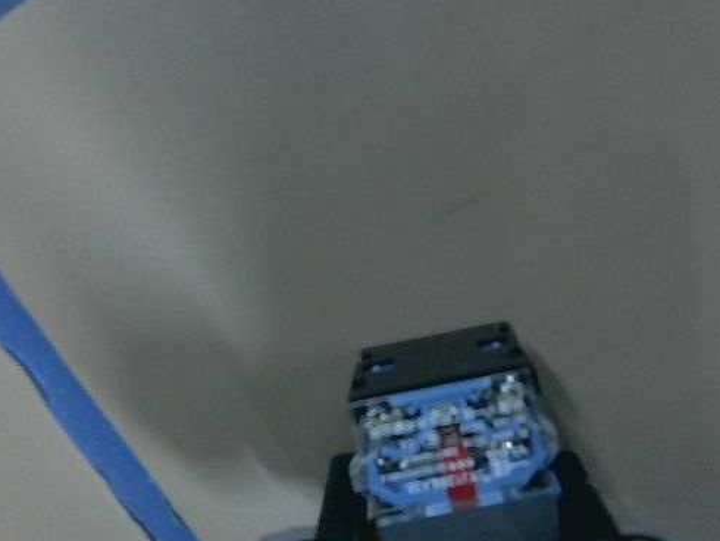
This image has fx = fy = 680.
the spot at (609, 78) further than 7 centimeters from cam Answer: yes
Depth estimate for the spot at (105, 324), please. Answer in a sentence. Answer: The depth of the spot at (105, 324) is 15.4 centimeters.
What distance separates the spot at (681, 174) from the camera? Answer in a sentence. Answer: From the viewpoint of this photo, the spot at (681, 174) is 13.7 centimeters away.
Can you measure the spot at (717, 199) to the spot at (609, 78)? Reply in plain English. Answer: Straight-line distance, the spot at (717, 199) to the spot at (609, 78): 3.4 centimeters.
What distance is the spot at (318, 428) from the camera at? Answer in a sentence. Answer: The spot at (318, 428) has a depth from the camera of 15.6 centimeters.
How far into the scene is the spot at (717, 199), counting from the camera? Answer in a sentence. Answer: From where the picture was taken, the spot at (717, 199) is about 13.7 centimeters away.
What's the spatial distance between the spot at (105, 324) and the spot at (88, 249)? Answer in a sentence. Answer: Going straight from the spot at (105, 324) to the spot at (88, 249) covers 1.7 centimeters.
What distance separates the spot at (88, 249) from the camera? Answer in a sentence. Answer: The estimated depth of the spot at (88, 249) from the camera is 15.1 centimeters.
